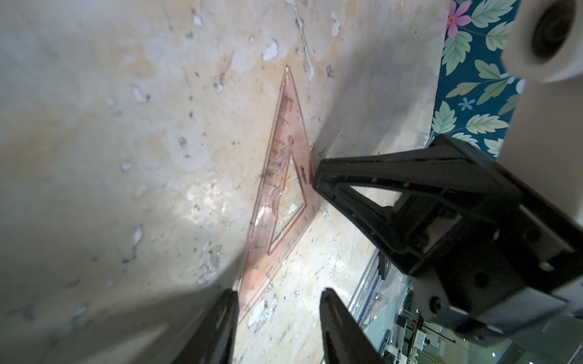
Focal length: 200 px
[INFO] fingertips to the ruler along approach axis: 3.5 cm.
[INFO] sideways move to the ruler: 0.4 cm to the right.
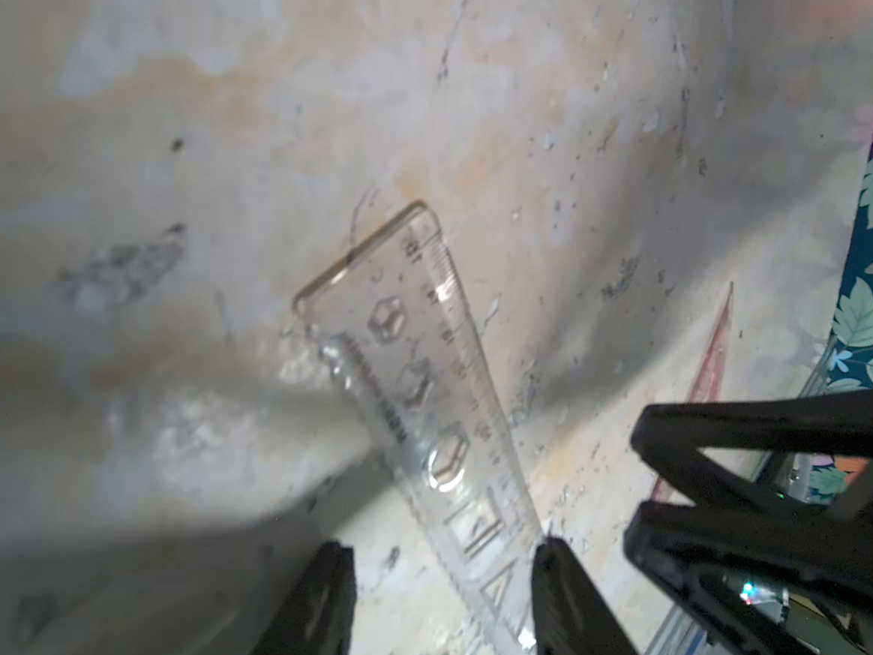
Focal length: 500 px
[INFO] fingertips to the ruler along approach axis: 2.0 cm.
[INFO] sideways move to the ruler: 1.2 cm to the left.
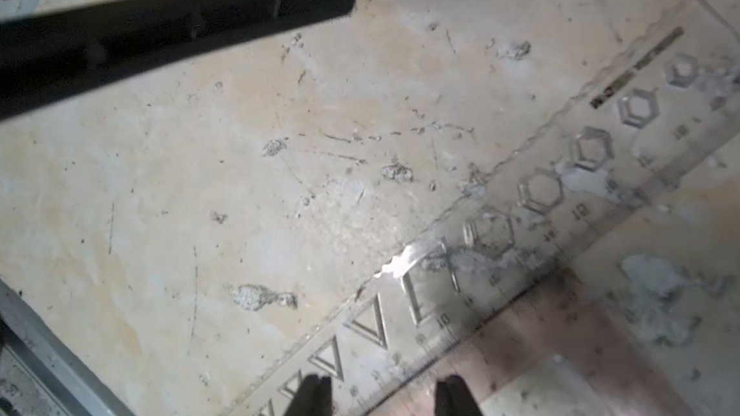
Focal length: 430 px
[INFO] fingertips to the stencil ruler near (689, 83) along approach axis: 4.2 cm.
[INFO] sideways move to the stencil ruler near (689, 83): 7.7 cm to the right.
